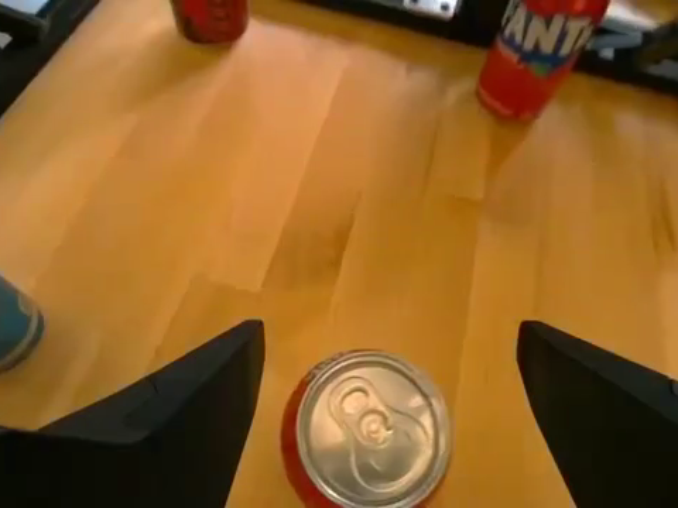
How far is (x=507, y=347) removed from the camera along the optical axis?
30.4 centimetres

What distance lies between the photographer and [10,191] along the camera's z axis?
13.05 inches

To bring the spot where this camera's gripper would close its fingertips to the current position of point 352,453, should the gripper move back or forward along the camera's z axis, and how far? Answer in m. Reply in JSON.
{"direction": "forward", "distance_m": 0.044}

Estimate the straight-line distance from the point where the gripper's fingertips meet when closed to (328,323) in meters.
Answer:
0.196

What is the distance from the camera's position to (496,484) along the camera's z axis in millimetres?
263

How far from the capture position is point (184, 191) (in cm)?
34.4

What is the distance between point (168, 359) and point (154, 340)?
0.016m

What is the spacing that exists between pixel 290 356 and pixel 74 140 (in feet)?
0.795

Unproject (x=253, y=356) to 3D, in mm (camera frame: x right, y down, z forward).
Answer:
(-18, 21, 96)

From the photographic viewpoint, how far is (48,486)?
0.042 meters

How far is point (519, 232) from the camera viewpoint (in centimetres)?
35.1

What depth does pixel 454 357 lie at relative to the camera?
0.978ft

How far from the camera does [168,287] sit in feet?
1.005

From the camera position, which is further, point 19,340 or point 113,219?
point 113,219

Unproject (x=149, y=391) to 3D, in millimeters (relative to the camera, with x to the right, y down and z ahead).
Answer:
(-29, 21, 70)

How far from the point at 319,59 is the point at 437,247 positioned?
0.707 feet

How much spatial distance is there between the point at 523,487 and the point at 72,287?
1.011ft

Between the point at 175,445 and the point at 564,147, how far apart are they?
418 millimetres

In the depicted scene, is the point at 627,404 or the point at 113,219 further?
the point at 113,219

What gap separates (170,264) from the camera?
31.4 centimetres

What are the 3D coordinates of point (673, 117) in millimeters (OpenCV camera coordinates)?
(319, -130, 428)

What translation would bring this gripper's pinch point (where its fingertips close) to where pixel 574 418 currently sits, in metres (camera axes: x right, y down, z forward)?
(0.031, 0.010, -0.027)

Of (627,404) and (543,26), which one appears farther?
(543,26)

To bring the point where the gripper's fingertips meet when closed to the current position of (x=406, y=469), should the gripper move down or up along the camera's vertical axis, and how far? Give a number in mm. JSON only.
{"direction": "down", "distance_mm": 52}

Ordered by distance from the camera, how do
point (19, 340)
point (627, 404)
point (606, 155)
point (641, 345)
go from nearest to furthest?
point (627, 404) → point (19, 340) → point (641, 345) → point (606, 155)

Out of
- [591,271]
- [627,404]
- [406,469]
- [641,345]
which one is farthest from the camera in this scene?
[591,271]
